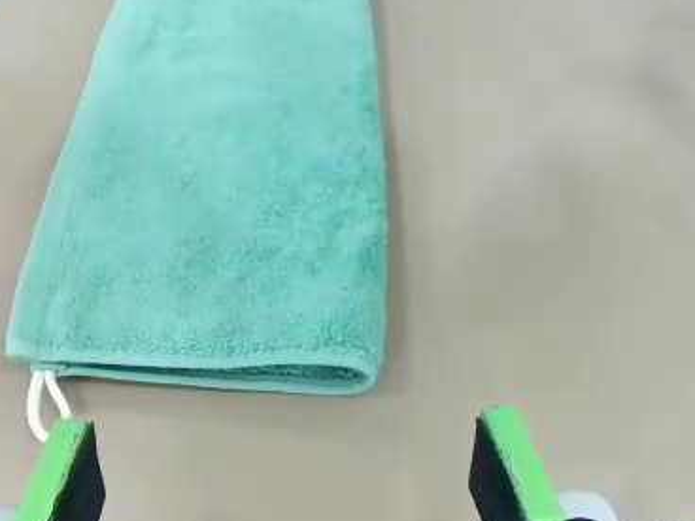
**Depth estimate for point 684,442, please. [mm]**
~298 millimetres

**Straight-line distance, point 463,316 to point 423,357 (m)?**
~0.030 metres

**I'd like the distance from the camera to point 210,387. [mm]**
~297 millimetres

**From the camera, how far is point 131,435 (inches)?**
~11.1 inches

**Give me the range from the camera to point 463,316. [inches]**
~12.9 inches

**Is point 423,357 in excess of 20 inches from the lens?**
No

